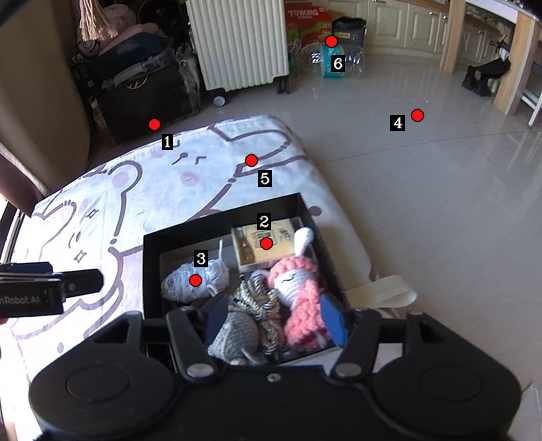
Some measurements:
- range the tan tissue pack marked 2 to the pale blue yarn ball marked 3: 93 mm.
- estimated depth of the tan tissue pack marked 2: 295 mm.
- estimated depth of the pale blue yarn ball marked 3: 267 mm.
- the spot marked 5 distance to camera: 434 mm.
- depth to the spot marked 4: 816 mm.
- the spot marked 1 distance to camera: 826 mm.
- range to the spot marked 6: 1005 mm.
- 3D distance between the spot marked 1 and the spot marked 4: 1038 mm.
